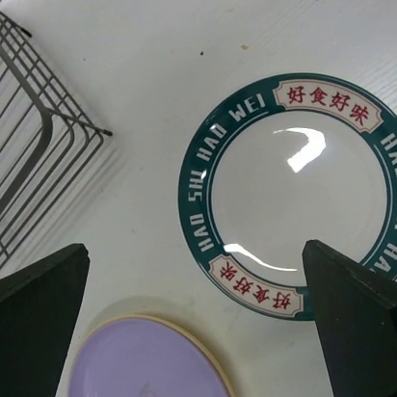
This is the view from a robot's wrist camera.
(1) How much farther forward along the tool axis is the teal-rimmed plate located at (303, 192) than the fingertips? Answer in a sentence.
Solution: The forward offset of the teal-rimmed plate located at (303, 192) from the gripper's fingertips along the gripper's axis is 5.2 inches.
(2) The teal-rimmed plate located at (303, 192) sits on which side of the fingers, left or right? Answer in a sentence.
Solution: Aligning the TCP with the teal-rimmed plate located at (303, 192) requires a shift to the right.
